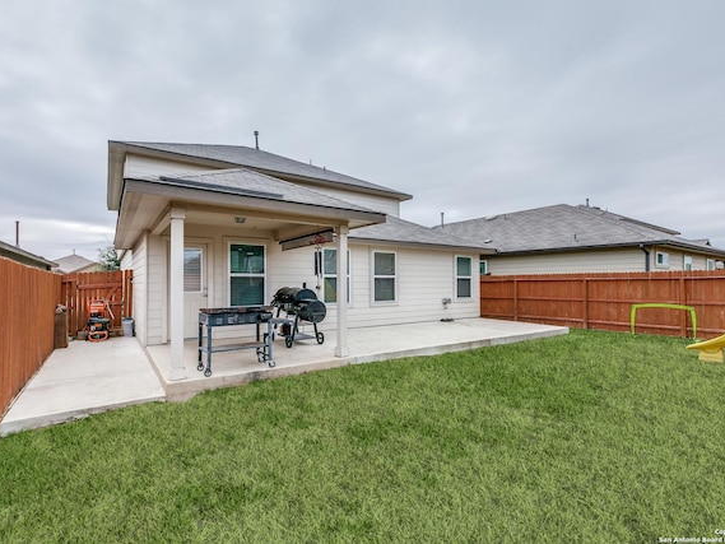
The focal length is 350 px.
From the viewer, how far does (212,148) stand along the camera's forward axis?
37.3 ft

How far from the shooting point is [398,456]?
285cm

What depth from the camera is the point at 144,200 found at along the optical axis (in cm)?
451

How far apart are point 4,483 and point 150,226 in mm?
4614

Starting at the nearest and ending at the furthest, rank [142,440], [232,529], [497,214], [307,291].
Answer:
[232,529]
[142,440]
[307,291]
[497,214]

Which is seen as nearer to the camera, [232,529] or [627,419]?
[232,529]

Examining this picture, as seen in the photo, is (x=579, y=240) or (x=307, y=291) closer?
(x=307, y=291)

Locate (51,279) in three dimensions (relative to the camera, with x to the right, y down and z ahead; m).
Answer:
(-5.79, 0.14, 6.55)

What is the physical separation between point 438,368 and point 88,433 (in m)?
4.33

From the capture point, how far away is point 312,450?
2.96 m

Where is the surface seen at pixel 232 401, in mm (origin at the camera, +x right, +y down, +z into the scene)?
(-1494, 1492, 4059)

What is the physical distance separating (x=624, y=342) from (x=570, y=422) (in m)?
5.63

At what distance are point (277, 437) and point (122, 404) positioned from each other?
1.97 meters

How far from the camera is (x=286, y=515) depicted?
84.3 inches

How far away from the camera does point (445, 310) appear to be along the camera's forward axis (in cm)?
1085

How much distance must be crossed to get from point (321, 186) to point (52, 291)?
7369mm

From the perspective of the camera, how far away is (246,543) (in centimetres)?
191

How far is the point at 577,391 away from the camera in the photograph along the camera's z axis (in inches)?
175

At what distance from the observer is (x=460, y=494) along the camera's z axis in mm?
2328

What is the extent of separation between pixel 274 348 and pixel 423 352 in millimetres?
2700

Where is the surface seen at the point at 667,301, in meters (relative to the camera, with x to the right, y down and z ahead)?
(7.56, 0.72, 8.82)

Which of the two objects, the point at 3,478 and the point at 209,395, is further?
the point at 209,395

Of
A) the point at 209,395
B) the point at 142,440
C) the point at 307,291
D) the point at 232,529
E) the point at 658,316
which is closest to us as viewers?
the point at 232,529
